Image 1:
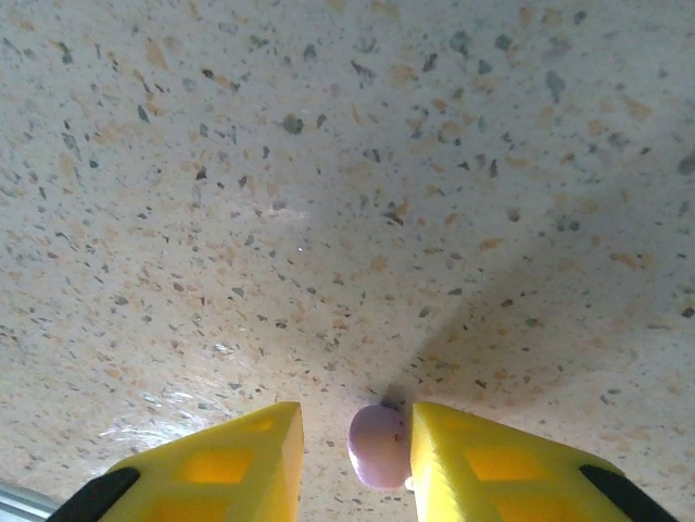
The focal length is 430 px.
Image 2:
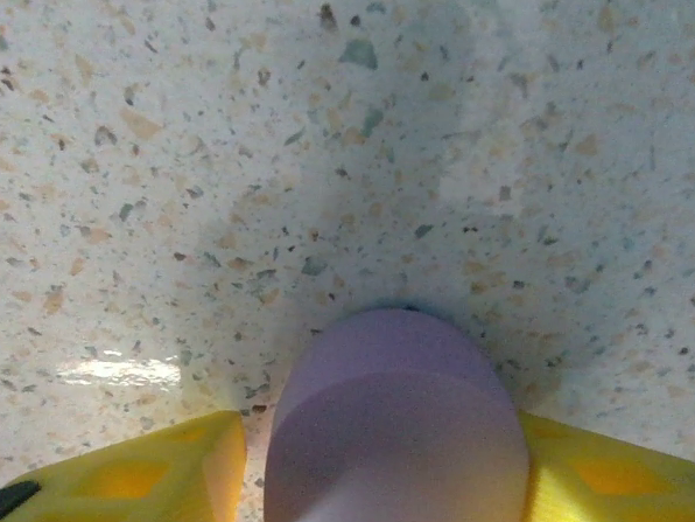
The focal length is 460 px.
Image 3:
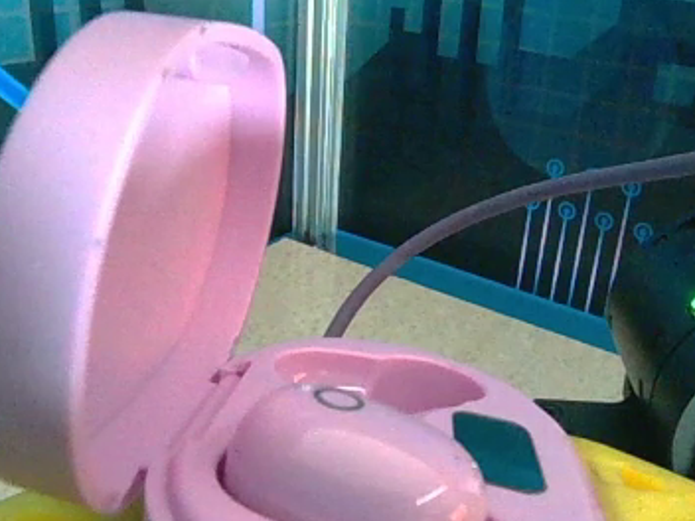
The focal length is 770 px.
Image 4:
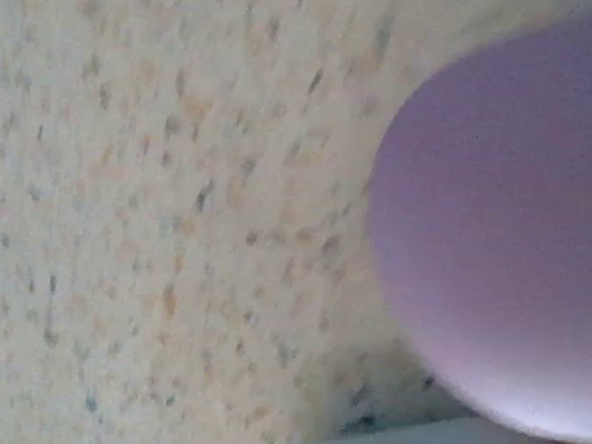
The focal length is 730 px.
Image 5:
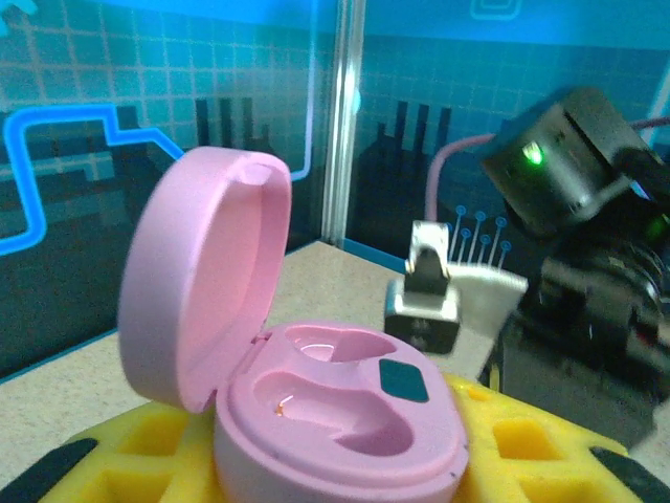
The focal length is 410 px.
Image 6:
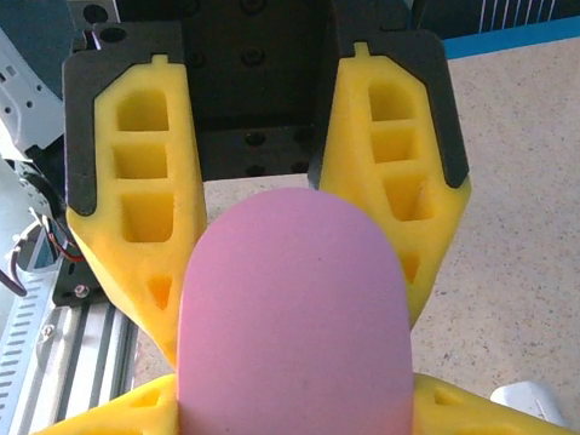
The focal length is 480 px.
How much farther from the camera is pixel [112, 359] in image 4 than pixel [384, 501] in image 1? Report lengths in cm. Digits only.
2.8
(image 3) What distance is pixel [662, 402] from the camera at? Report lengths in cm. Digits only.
17.9
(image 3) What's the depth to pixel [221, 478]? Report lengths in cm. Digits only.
6.2
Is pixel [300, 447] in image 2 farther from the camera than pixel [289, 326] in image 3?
No.
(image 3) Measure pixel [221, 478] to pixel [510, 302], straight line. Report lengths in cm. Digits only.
74.5
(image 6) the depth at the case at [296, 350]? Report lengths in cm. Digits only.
7.8
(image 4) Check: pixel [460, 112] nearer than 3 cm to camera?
No.
